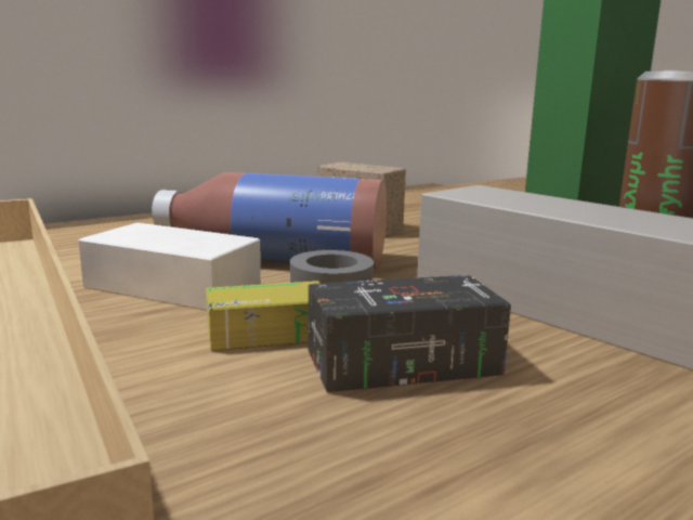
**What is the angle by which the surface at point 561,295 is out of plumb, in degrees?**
0

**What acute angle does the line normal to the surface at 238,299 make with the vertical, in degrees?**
0

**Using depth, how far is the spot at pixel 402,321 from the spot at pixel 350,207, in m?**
0.160

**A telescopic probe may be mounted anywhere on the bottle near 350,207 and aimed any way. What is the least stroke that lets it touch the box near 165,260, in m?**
0.022

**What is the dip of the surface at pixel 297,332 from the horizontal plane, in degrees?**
90

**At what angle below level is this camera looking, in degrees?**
16

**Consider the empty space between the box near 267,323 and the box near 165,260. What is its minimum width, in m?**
0.022

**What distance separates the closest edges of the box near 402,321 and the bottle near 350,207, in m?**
0.105

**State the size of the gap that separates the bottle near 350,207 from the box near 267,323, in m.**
0.077

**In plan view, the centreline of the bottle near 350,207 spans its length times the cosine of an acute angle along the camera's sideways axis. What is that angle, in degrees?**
12

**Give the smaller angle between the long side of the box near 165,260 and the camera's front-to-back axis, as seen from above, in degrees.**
67

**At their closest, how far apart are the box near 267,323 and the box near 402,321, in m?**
0.010

